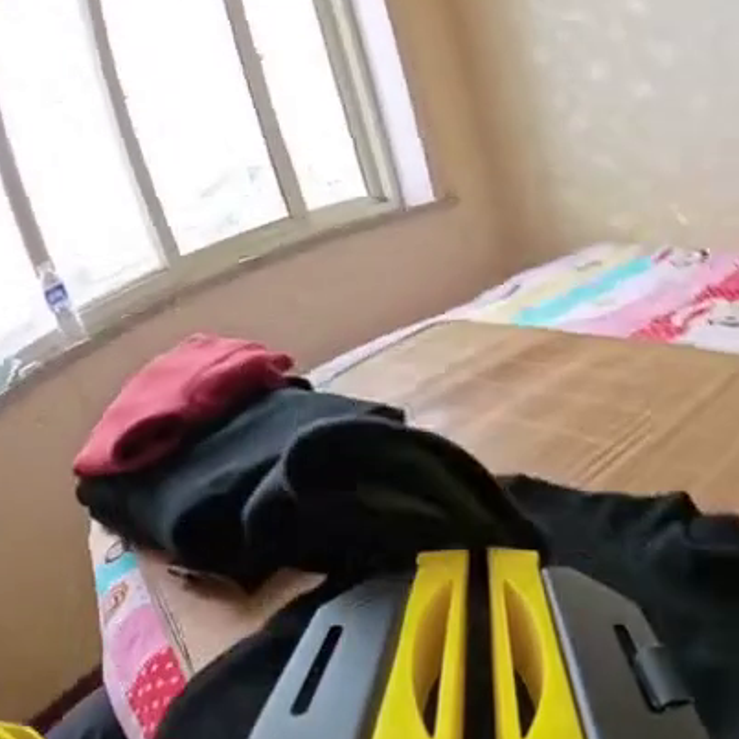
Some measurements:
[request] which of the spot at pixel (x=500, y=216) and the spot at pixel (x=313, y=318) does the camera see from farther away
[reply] The spot at pixel (x=500, y=216)
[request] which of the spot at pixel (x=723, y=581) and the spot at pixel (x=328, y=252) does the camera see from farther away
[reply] The spot at pixel (x=328, y=252)
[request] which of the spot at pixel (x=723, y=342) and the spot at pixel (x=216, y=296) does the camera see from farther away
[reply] The spot at pixel (x=216, y=296)
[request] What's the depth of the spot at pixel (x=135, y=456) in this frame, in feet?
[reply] 2.3ft
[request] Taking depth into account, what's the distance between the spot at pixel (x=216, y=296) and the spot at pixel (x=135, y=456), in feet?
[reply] 3.7ft
